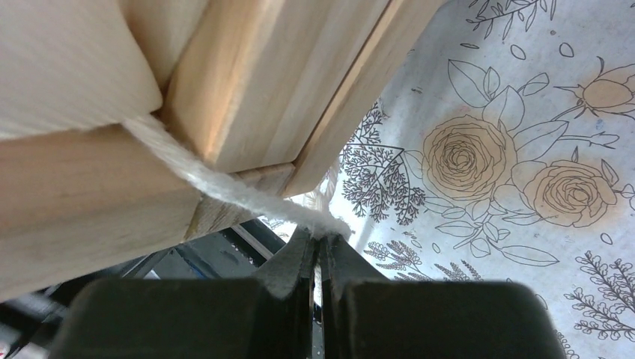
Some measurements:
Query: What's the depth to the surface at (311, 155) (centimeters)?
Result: 7.7 cm
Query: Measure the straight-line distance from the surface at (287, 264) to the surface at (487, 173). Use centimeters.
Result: 10.2 cm
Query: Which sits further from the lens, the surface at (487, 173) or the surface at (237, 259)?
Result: the surface at (237, 259)
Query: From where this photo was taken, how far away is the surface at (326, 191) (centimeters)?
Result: 19.5 cm
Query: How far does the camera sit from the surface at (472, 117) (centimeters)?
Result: 14.1 cm
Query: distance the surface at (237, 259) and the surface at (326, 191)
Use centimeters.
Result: 11.8 cm
